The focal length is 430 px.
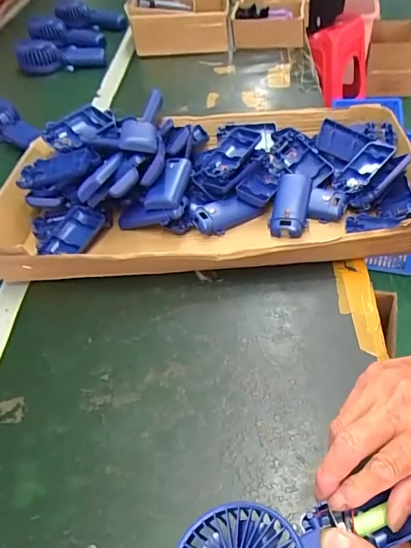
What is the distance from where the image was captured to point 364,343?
402mm

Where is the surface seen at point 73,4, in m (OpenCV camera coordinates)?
(-0.314, -0.670, 1.323)

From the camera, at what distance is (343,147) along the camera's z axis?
0.61 m

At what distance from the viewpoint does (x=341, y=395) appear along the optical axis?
36.2cm

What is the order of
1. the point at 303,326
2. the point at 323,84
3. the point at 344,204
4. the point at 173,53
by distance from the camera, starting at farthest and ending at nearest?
the point at 323,84, the point at 173,53, the point at 344,204, the point at 303,326

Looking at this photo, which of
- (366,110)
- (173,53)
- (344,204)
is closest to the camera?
(344,204)

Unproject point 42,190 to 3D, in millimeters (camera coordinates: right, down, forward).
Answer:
(-194, -94, 607)

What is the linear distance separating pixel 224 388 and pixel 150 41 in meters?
0.89

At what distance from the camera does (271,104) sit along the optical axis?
87.6 centimetres

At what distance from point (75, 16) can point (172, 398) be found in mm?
1199

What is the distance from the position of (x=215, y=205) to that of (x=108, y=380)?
10.38 inches

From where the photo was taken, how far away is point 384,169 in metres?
0.56

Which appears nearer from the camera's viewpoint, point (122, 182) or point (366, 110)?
point (122, 182)

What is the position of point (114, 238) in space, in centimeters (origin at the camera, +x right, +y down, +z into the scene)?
(-10.8, -3.7, 58.6)

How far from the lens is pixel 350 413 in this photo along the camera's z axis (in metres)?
0.27

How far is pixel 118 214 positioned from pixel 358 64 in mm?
1916

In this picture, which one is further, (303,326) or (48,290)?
(48,290)

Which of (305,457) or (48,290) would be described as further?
(48,290)

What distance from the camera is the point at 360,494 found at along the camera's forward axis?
0.24 metres

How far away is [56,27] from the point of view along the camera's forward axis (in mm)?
1251

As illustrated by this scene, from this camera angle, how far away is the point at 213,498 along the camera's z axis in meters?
0.32

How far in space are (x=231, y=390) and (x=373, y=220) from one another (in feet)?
0.96

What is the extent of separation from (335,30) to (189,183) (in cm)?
161.4
